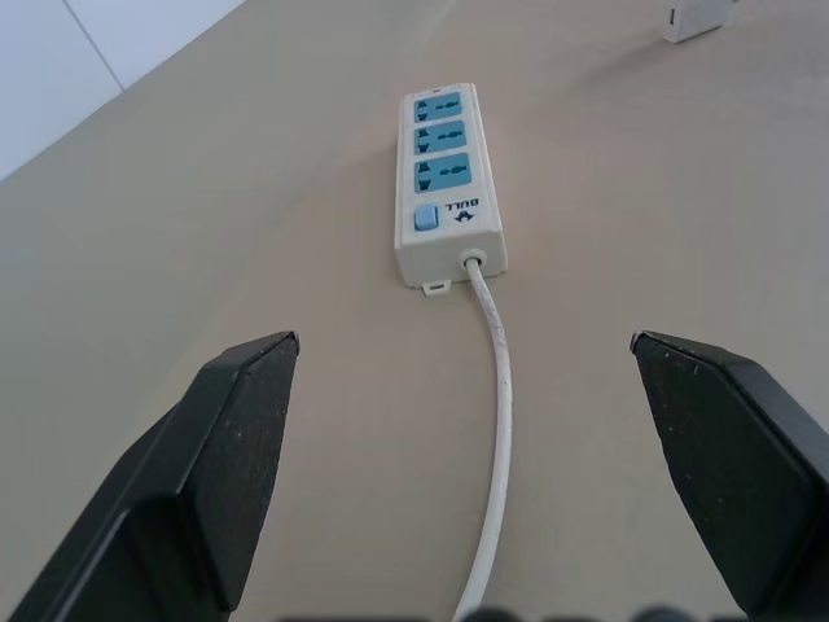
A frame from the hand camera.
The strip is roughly 5.4 cm across.
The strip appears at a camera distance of 28.2 cm.
